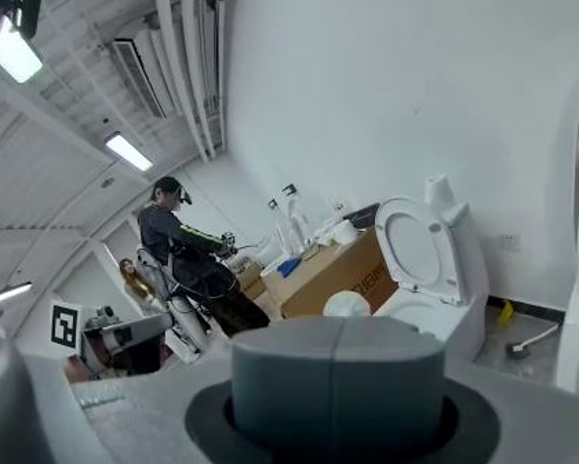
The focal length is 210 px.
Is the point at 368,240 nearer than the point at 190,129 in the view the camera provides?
Yes

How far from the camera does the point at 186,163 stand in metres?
4.370

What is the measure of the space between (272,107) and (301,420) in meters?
1.992

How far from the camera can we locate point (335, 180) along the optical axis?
149.6 centimetres

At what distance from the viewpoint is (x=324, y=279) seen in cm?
99.0

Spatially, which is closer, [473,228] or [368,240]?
[473,228]

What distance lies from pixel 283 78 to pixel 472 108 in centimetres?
124.6

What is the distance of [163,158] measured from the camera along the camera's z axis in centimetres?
381.4

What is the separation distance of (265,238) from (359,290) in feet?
11.341

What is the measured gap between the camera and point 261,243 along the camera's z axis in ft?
13.846

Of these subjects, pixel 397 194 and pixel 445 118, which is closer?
pixel 445 118

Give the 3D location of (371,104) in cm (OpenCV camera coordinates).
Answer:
(35.0, -59.7, 83.1)

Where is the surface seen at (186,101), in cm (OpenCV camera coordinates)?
(-129.7, -155.9, 230.1)

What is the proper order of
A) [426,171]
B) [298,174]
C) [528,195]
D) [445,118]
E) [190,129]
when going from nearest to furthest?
[528,195]
[445,118]
[426,171]
[298,174]
[190,129]

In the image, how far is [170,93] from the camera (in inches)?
82.32

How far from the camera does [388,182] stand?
1.031m

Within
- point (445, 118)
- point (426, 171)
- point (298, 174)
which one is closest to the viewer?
point (445, 118)

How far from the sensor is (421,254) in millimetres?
650

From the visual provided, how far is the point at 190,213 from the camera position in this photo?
4327 mm

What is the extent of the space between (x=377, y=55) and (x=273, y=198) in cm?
274.2

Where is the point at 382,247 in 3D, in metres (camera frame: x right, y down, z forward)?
(0.403, 0.068, 0.844)

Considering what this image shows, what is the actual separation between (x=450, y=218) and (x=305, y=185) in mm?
1615

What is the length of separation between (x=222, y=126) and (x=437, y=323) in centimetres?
390.1
